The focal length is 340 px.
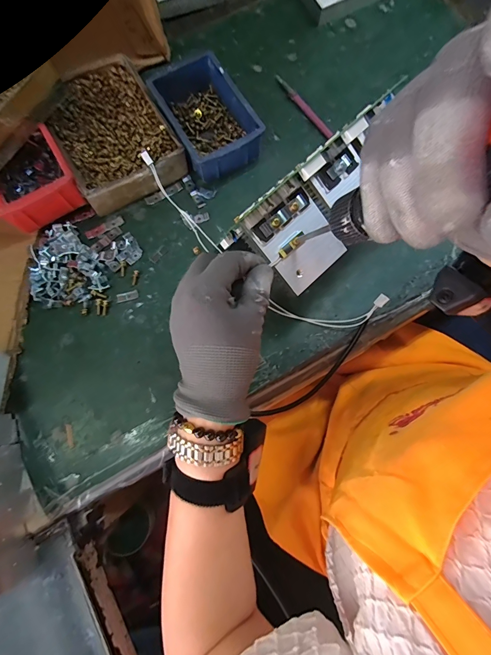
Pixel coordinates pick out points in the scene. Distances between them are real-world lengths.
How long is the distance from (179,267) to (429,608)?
0.38 metres

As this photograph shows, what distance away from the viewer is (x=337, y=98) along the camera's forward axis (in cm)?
48.3

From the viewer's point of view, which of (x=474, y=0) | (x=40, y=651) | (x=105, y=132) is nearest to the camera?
(x=40, y=651)

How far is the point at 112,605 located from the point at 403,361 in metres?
0.49

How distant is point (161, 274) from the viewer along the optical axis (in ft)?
1.38

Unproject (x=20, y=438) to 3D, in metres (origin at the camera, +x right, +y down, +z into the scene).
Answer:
(-0.247, 0.122, 0.374)

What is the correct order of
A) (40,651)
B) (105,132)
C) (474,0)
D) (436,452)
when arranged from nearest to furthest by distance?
(436,452)
(40,651)
(105,132)
(474,0)

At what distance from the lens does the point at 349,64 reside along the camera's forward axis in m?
0.49

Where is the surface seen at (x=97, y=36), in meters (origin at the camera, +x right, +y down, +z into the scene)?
(-0.228, -0.448, 0.524)

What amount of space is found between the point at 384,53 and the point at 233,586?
0.69 meters

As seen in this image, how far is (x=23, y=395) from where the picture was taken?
1.259 ft

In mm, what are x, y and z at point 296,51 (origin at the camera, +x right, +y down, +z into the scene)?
(73, -400, 493)

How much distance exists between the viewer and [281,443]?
47.9 centimetres

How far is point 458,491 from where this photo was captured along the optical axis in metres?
0.18

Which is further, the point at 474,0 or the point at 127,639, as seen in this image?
the point at 474,0

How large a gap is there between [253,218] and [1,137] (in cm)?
29.4

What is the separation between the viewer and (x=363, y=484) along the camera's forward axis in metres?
0.24

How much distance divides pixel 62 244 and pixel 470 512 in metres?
0.46

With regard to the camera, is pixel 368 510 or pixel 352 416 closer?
pixel 368 510

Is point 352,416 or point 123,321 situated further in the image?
point 352,416

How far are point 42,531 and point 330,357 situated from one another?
364 mm

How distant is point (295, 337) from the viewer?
1.313 feet

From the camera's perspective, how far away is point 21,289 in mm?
404
